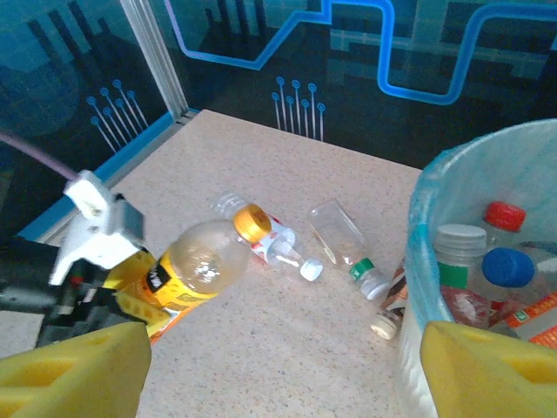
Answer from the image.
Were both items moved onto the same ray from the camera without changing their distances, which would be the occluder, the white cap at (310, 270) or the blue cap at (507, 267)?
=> The blue cap.
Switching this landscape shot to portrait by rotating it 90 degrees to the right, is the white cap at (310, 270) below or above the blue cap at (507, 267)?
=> Above.
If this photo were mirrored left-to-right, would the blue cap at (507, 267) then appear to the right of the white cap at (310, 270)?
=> No.
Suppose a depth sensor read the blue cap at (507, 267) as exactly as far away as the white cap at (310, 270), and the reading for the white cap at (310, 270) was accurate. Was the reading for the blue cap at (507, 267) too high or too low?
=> Too high.
